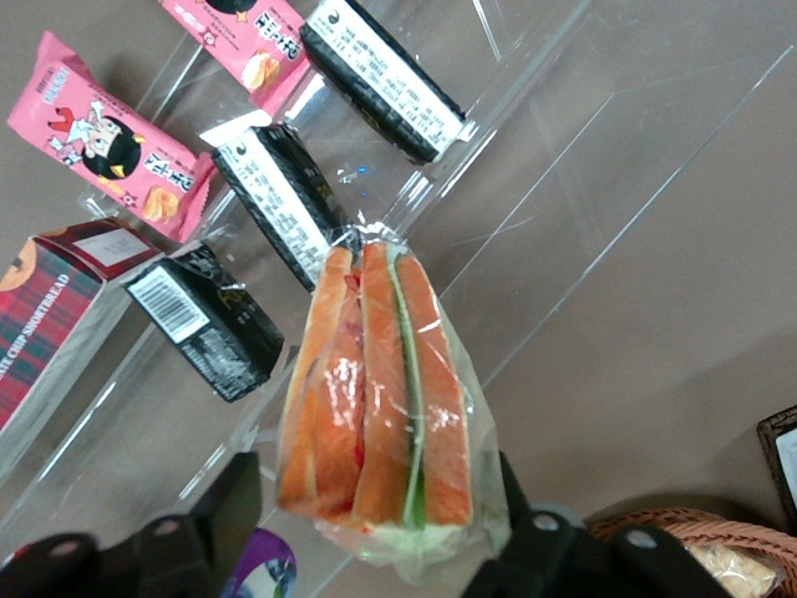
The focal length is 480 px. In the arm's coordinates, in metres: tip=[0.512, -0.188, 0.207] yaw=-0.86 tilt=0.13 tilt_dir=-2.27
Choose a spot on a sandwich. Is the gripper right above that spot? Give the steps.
Sandwich: pixel (379, 399)
Going straight down, the gripper lands at: (373, 464)
Offset right in the picture ~ 0.003 m
Offset up in the picture ~ 0.031 m
Picture right, in the arm's axes = (cos(yaw), sin(yaw)) = (cos(-0.86), sin(-0.86)) = (0.652, -0.758)
Picture up, in the arm's axes = (-sin(yaw), cos(yaw)) = (0.758, 0.652)
Move = offset right * picture right + offset up * picture up = 0.003 * (0.652, -0.758) + 0.031 * (0.758, 0.652) = (0.025, 0.018) m
Goal = tip + move = (0.512, -0.188) + (0.025, 0.018) = (0.537, -0.170) m
Distance to move = sqrt(0.025**2 + 0.018**2) = 0.031 m
Lined up (within 0.02 m)? 0.031 >= 0.02, so no
